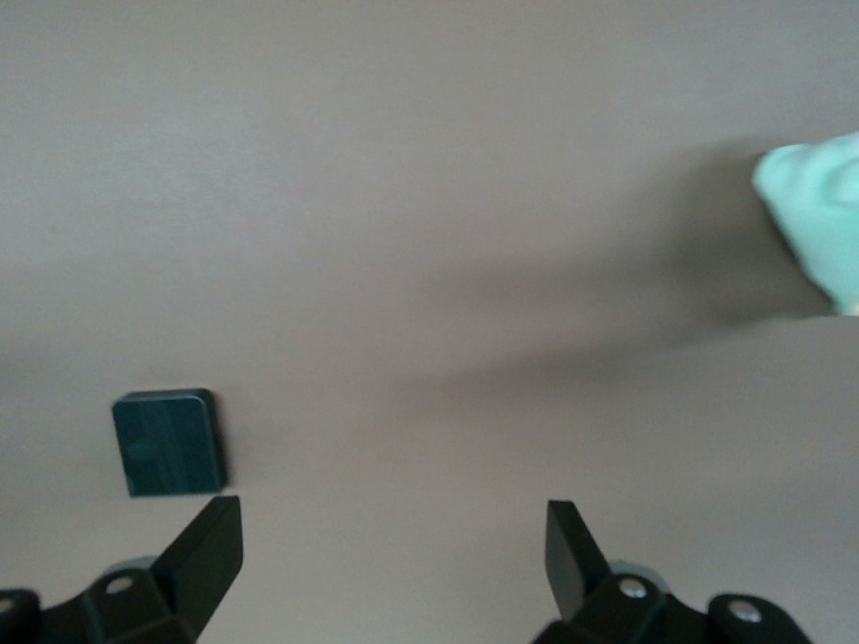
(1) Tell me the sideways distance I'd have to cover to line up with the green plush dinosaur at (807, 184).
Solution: Right: 9.4 in.
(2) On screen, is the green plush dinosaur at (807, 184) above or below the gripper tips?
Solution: Above.
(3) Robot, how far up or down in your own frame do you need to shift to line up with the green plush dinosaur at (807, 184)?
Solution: Up: 5.0 in.
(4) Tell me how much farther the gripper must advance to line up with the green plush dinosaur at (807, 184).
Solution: 6.3 in.
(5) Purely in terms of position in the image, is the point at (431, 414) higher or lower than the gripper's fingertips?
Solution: Higher.
